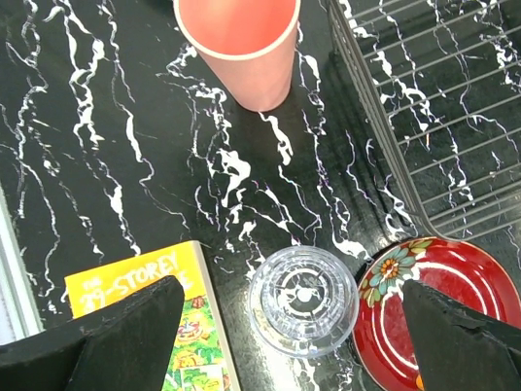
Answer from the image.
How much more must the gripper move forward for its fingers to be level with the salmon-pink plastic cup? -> 280 mm
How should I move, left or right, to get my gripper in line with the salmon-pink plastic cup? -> Left
